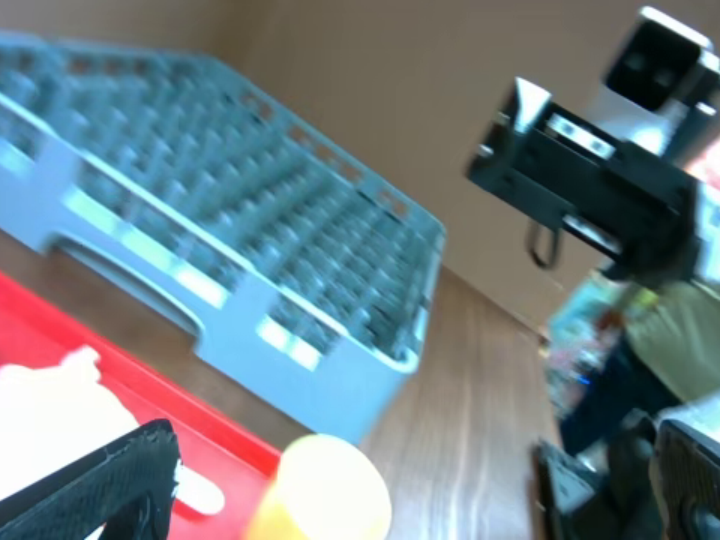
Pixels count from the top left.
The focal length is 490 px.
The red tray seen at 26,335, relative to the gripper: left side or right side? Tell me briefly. Left, as far as I can tell.
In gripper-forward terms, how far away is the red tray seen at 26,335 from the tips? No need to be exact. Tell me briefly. Something like 0.22 m.
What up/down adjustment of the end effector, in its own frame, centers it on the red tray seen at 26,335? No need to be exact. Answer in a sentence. It's 0.12 m down.
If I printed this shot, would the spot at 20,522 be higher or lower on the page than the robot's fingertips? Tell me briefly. The spot at 20,522 is lower in the shot.
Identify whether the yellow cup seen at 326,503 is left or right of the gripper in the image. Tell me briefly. Left, as far as I can tell.
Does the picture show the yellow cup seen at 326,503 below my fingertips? Yes.
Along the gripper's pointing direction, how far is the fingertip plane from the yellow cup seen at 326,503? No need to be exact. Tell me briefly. 0.13 m in the pointing direction.
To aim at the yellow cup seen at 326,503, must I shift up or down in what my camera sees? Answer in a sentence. Move down in the image.
